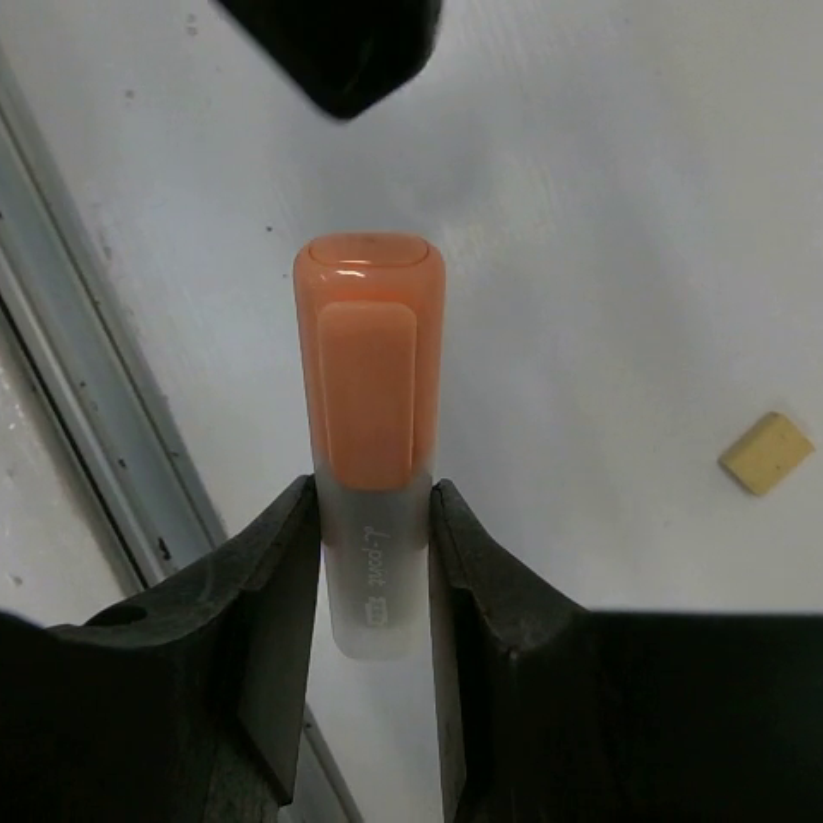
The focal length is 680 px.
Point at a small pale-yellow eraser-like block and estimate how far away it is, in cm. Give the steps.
Position in the image: (772, 446)
Edges: (737, 481), (795, 427)
Size in pixels = sqrt((795 - 737)**2 + (481 - 427)**2) = 79 px
Real size ~ 3.4 cm
Depth = focal length * real size / size in pixels = 680 * 3.4 / 79 = 29.3 cm
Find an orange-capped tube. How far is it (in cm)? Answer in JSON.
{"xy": [369, 290], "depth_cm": 9.7}
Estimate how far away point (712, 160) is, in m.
0.28
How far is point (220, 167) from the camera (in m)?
0.30
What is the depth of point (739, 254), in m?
0.29
